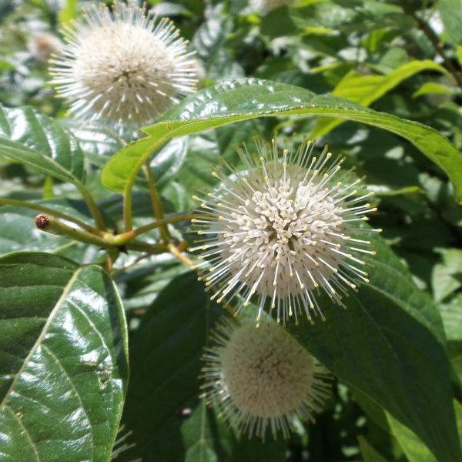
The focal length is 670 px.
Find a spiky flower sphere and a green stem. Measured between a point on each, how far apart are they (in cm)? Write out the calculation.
Spiky flower sphere: at (282, 230), depth ~ 12.0 cm
Green stem: at (92, 238), depth ~ 13.3 cm
Offset across the image ~ 3.7 cm
Depth offset = 13.3 - 12.0 = 1.3 cm
Distance = sqrt(offset across the image**2 + depth offset**2) = sqrt(3.7**2 + 1.3**2) = 3.9 cm
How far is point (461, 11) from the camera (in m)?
0.192
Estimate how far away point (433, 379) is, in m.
0.128
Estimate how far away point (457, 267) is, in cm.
18.8
